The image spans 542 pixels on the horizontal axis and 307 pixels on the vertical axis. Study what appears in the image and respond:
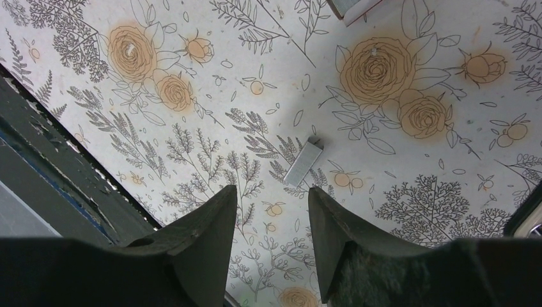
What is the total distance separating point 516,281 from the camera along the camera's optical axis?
3.0 cm

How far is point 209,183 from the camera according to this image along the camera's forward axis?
23.4cm

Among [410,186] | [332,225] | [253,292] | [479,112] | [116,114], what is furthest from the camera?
[253,292]

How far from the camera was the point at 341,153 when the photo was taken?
0.635 ft

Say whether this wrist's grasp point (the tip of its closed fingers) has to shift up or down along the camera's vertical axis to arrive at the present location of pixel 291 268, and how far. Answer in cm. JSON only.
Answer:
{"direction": "down", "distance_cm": 8.4}

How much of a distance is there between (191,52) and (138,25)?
0.139 feet

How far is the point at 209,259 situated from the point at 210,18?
152 mm

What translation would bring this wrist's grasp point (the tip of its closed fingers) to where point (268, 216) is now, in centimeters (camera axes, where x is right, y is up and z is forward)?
(-0.3, -3.2, 8.3)

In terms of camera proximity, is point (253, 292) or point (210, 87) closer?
point (210, 87)

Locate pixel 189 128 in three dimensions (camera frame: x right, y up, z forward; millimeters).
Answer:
(-66, 22, 216)

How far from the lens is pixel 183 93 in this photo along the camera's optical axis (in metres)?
0.204

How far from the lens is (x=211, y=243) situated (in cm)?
8.9

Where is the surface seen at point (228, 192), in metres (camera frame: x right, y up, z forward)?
(-0.021, -0.017, 0.129)

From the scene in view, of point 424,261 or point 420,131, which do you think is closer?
point 424,261

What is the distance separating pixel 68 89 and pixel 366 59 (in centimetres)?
23.5

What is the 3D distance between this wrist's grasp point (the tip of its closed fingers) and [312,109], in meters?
0.067

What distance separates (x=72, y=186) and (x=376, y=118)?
29.5 centimetres

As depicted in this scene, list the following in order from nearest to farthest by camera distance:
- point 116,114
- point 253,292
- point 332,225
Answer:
point 332,225
point 116,114
point 253,292

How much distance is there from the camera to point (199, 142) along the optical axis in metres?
0.219

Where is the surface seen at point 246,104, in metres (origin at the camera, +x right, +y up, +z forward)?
(-0.019, 0.037, 0.196)

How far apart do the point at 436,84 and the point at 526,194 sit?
9.5 cm

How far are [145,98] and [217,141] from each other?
0.066m

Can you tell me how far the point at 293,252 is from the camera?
0.243 metres

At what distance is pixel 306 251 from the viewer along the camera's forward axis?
0.238 m

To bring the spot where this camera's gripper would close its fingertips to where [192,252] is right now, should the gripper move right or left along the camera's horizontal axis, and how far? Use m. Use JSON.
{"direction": "left", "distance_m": 0.020}

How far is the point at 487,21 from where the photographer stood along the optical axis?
143 mm

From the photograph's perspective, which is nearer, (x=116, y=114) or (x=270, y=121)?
(x=270, y=121)
